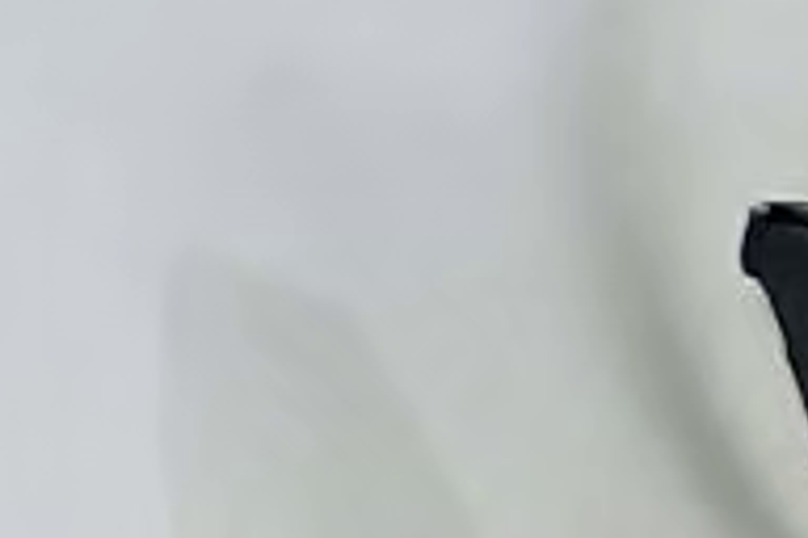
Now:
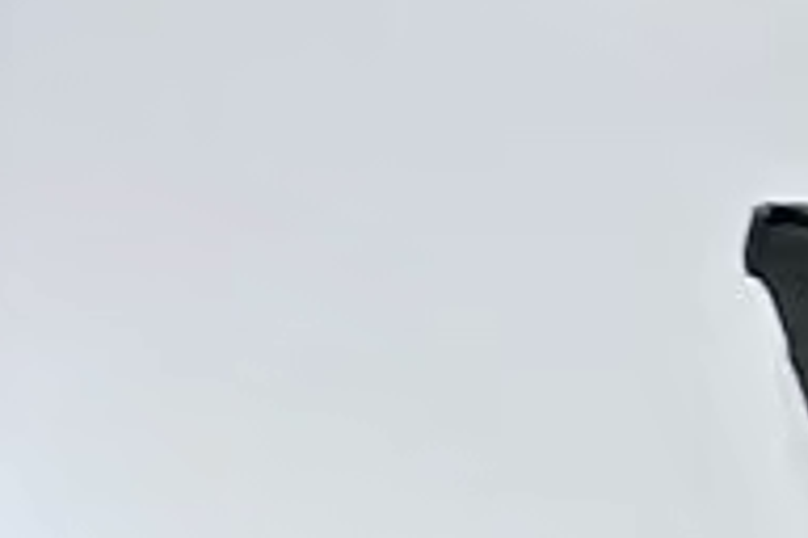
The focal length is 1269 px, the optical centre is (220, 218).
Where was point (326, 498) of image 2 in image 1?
out of view
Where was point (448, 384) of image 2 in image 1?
out of view
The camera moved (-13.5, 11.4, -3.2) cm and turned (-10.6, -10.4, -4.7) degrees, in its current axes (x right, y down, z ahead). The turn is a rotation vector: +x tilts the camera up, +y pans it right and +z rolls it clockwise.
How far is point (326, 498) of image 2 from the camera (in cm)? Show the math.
In image 1: out of view, so can't triangulate
Depth ≈ 21.6 cm
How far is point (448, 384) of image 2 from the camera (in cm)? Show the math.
In image 1: out of view, so can't triangulate
Depth ≈ 20.7 cm
